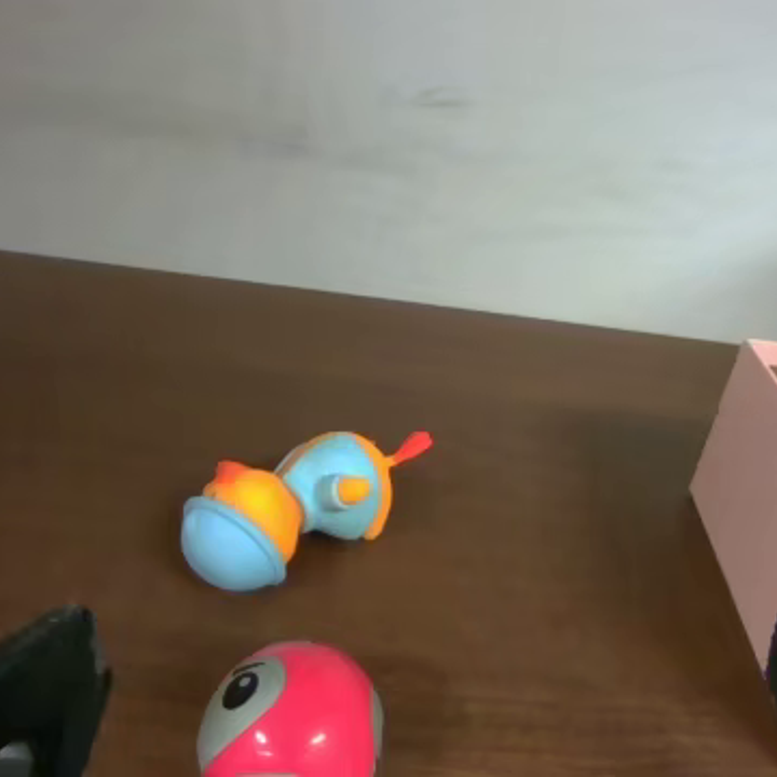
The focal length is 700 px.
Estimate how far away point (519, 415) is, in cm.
48.3
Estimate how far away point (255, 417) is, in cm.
44.5
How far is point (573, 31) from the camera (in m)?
0.519
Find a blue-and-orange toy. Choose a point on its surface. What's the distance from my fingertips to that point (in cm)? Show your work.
Where the fingertips would meet: at (436, 638), depth: about 9.5 cm
Blue-and-orange toy: at (324, 495), depth: about 32.8 cm
Forward = object depth - fingertip depth = 32.8 - 9.5 = 23.3 cm
Right of the fingertips: about -5.4 cm
Down from the fingertips: about 1.5 cm
Straight-line distance = sqrt(forward^2 + right^2 + down^2) = sqrt(23.3^2 + (-5.4)^2 + 1.5^2) = 24.0 cm
